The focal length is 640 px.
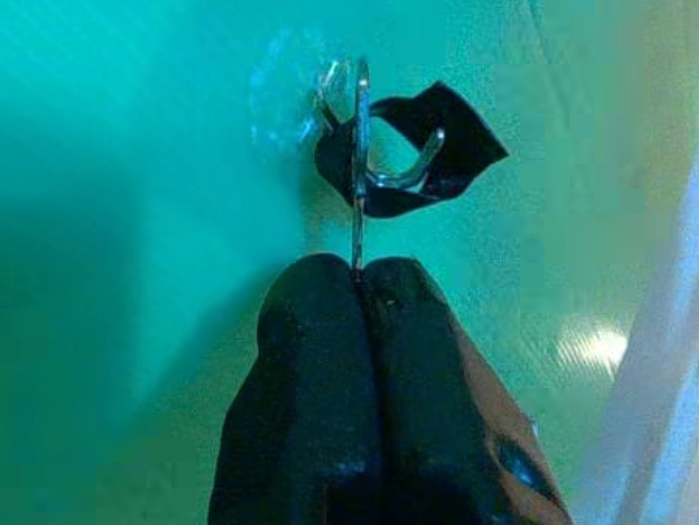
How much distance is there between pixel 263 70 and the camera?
101mm

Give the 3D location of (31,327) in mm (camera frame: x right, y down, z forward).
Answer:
(-41, 8, 79)

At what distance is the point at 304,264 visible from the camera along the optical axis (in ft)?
0.300

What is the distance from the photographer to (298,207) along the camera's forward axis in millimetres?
115

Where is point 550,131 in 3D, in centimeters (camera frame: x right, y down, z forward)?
(6.3, -4.1, 20.4)

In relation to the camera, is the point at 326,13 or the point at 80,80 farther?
the point at 326,13

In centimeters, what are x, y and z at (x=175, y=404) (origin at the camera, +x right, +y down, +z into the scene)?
(-2.8, 2.3, 10.1)

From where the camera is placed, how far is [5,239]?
7.4 cm

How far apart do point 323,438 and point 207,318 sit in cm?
4.7

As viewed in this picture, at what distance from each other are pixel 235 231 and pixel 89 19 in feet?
0.132

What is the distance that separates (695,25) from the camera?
0.330 m

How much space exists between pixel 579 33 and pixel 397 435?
18.2 cm

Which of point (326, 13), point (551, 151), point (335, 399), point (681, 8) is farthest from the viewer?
point (681, 8)

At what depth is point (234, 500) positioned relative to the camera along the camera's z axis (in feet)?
0.198

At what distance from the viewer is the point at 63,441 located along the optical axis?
85 millimetres

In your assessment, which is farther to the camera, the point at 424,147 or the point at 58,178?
the point at 424,147

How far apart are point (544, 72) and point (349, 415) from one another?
15.6 cm

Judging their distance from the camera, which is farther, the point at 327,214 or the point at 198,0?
the point at 327,214

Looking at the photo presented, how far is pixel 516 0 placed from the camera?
0.167 m

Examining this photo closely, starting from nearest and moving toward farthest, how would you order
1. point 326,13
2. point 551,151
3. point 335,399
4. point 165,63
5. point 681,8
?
point 335,399
point 165,63
point 326,13
point 551,151
point 681,8

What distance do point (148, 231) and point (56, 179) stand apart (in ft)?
0.052

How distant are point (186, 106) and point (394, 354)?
0.155ft

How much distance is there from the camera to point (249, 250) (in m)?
0.107
